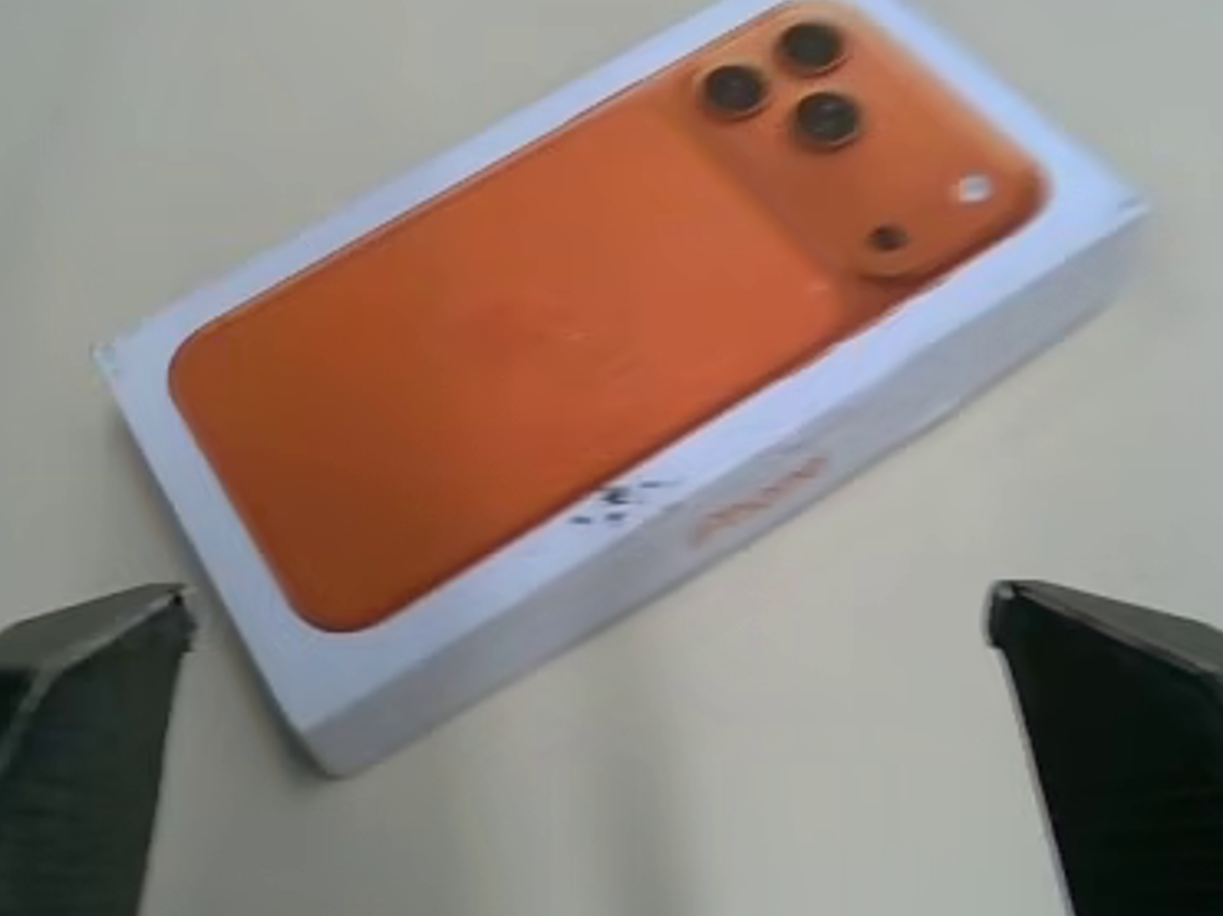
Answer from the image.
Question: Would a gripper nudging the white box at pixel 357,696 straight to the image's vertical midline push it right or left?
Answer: right

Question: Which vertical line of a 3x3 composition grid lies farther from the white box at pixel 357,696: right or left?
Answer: right

